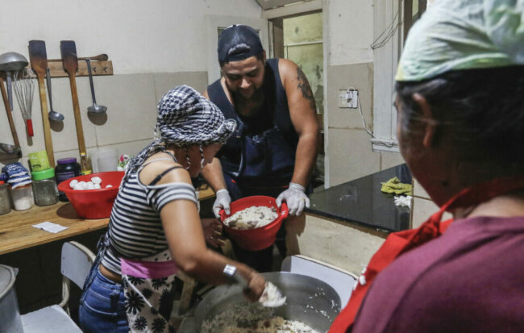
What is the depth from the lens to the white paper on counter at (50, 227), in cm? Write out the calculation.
Edge pixels: (32, 225), (67, 228)
Physical size across the view ≈ 17.0 cm
Size in the image = sqrt((67 - 32)^2 + (228 - 225)^2) = 35 px
Focal length ≈ 380 px
Depth = focal length * physical size / size in the image = 380 * 17.0 / 35 = 184.6 cm
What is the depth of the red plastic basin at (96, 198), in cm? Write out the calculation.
Edge pixels: (57, 188), (118, 188)
Physical size across the view ≈ 30.3 cm
Size in the image = 118 - 57 = 61 px
Depth = focal length * physical size / size in the image = 380 * 30.3 / 61 = 188.8 cm
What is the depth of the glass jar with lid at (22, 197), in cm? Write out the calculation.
Edge pixels: (20, 186), (24, 210)
Physical size across the view ≈ 13.4 cm
Size in the image = sqrt((24 - 20)^2 + (210 - 186)^2) = 24 px
Depth = focal length * physical size / size in the image = 380 * 13.4 / 24 = 212.2 cm
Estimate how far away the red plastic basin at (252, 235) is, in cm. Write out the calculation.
Edge pixels: (219, 213), (288, 213)
Physical size across the view ≈ 24.2 cm
Size in the image = 288 - 219 = 69 px
Depth = focal length * physical size / size in the image = 380 * 24.2 / 69 = 133.3 cm
